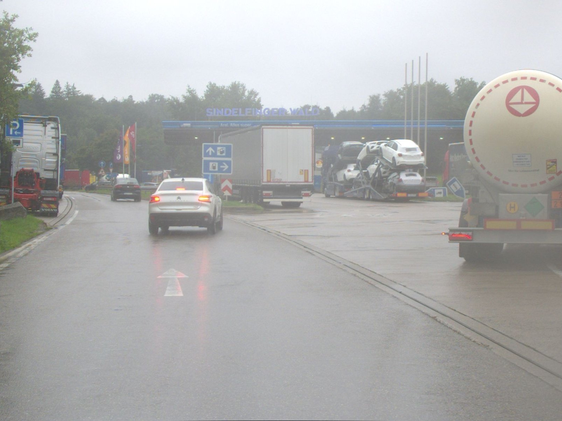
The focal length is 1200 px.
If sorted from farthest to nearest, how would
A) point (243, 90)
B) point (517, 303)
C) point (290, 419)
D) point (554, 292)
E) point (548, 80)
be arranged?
point (243, 90), point (548, 80), point (554, 292), point (517, 303), point (290, 419)

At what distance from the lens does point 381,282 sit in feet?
57.3

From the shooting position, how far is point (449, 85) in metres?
20.0

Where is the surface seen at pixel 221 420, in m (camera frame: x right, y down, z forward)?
(-0.37, 1.29, 7.41)

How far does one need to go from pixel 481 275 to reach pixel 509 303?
5348 millimetres

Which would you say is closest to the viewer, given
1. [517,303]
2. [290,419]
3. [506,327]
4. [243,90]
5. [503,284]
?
[290,419]

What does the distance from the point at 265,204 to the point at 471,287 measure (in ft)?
124

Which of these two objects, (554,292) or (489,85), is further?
(489,85)

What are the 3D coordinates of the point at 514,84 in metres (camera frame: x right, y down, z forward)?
(3.83, -2.05, 19.76)

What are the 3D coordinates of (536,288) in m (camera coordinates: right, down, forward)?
(3.51, 1.06, 16.52)

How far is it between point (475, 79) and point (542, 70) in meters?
1.09

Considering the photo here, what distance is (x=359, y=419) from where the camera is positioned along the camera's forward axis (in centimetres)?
761

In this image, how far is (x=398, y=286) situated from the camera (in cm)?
1670

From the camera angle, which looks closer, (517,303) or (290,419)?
(290,419)

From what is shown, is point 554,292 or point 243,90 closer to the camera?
point 554,292

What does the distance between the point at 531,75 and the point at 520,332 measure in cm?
869

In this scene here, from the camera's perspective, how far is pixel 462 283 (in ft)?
56.7

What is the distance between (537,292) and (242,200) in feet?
134

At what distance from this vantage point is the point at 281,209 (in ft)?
188

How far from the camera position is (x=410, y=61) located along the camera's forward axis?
1996cm

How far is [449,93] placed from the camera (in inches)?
788

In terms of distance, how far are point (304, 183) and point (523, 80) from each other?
37665 mm

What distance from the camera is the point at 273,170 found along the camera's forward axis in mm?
56975
